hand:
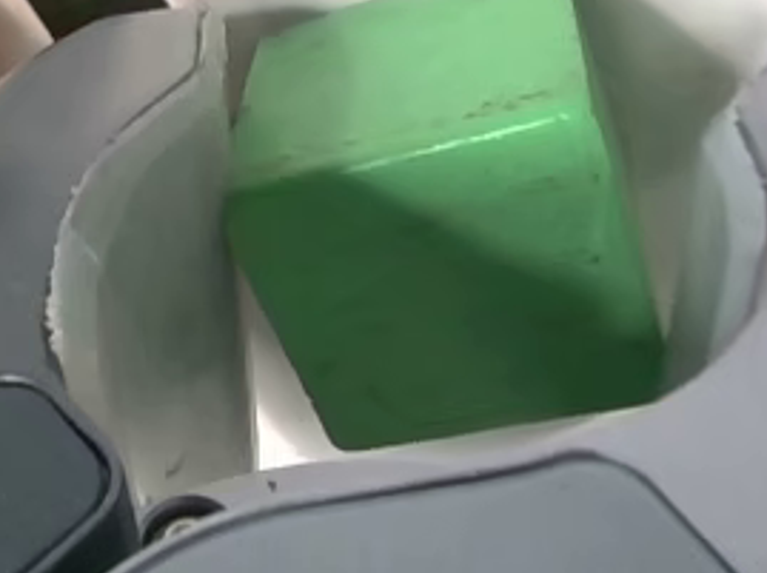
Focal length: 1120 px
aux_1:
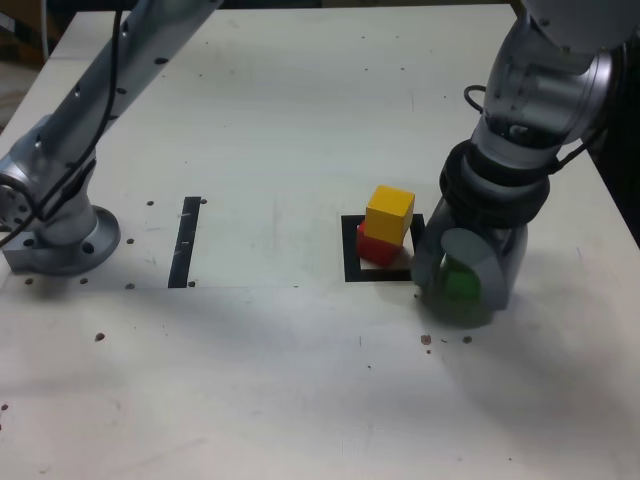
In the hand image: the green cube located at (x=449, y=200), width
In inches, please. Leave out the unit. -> 1.5
